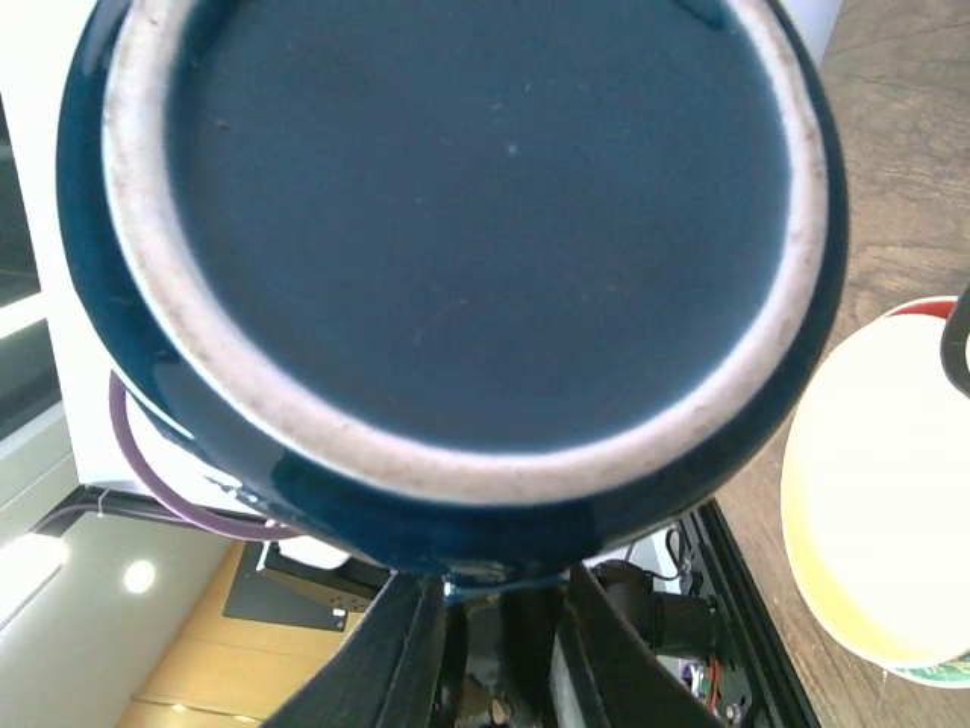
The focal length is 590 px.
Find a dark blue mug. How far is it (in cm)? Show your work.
Pixel: (473, 276)
Edge pixels: (79, 291), (838, 291)
Apparent span = 838 - 79 = 759 px
Physical span ~ 8.9 cm
Distance from the camera = focal length * physical span / apparent span = 590 * 8.9 / 759 = 6.9 cm
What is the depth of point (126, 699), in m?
3.198
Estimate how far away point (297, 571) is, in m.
0.478
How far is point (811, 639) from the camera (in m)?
0.456
